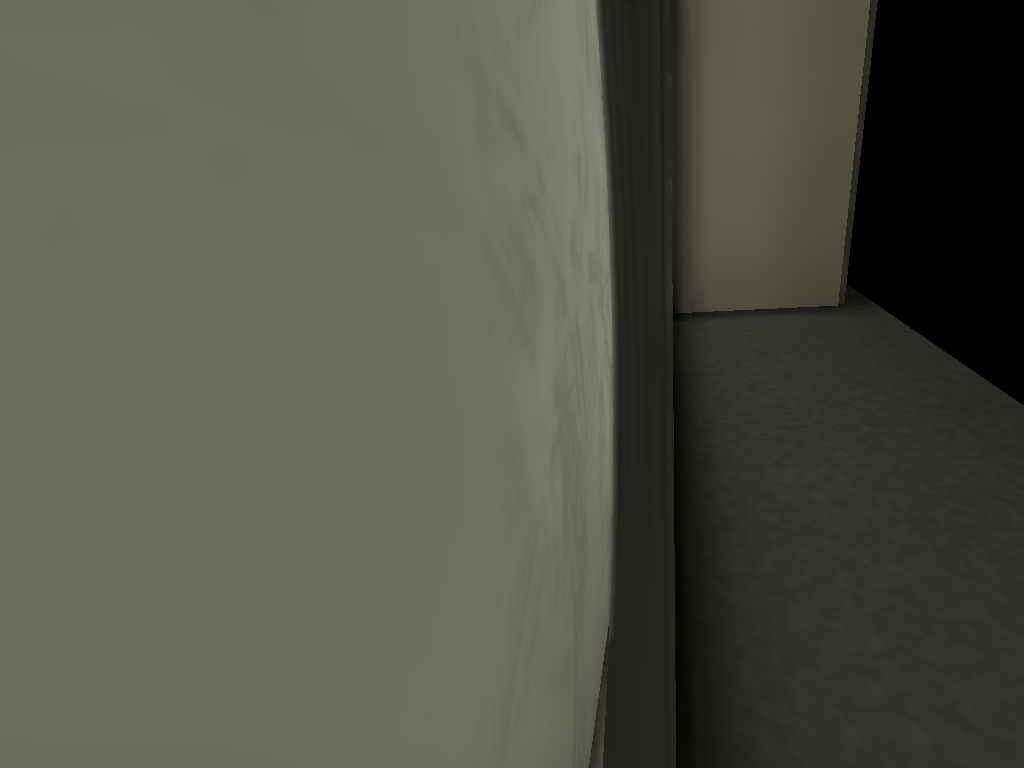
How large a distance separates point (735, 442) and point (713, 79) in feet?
8.338

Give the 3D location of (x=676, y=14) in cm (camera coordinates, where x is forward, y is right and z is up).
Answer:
(325.1, 102.9, 231.1)

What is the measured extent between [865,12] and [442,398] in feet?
13.108

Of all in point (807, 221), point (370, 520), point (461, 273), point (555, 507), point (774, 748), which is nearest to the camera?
point (370, 520)

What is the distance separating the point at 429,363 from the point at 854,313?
3.898m

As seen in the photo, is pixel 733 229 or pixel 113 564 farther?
pixel 733 229

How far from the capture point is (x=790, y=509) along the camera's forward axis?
65.21 inches

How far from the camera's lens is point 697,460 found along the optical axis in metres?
1.993

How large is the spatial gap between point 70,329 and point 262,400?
75 mm

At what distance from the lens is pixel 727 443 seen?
2084 mm

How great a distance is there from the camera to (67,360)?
0.476 feet

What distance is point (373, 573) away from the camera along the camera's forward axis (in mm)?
291

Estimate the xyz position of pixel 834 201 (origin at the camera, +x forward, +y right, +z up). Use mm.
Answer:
(3395, 2106, 1192)

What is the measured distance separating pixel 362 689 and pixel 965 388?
9.444 ft

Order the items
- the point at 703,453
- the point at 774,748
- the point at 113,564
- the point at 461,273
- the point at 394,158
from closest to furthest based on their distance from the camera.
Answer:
the point at 113,564
the point at 394,158
the point at 461,273
the point at 774,748
the point at 703,453

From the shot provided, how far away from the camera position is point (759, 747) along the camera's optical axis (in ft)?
3.297

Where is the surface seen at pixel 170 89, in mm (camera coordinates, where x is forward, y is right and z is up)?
(176, -116, 100)

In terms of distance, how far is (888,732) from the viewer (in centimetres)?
100.2

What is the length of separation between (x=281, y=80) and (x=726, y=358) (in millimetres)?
3041

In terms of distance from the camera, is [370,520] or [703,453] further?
[703,453]

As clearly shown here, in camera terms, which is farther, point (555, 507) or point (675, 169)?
point (675, 169)

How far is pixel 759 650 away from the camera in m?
1.201

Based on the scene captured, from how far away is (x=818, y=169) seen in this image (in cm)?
335.3
